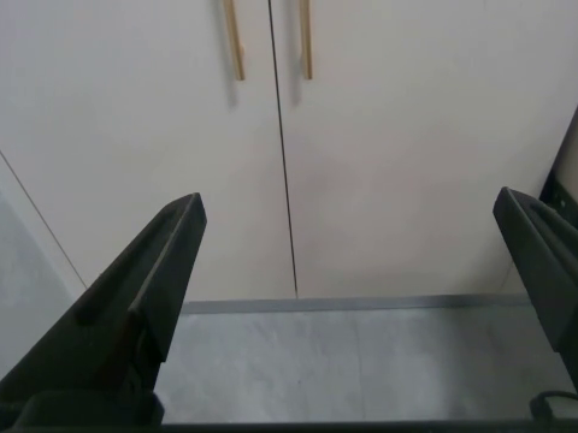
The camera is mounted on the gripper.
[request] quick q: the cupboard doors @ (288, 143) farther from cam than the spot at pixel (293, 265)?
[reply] No
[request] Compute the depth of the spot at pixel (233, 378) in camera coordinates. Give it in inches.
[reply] 30.2
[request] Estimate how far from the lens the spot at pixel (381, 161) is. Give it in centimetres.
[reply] 55.4
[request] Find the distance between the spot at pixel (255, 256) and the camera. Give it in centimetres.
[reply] 69.0
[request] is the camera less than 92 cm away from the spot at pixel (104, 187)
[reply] Yes
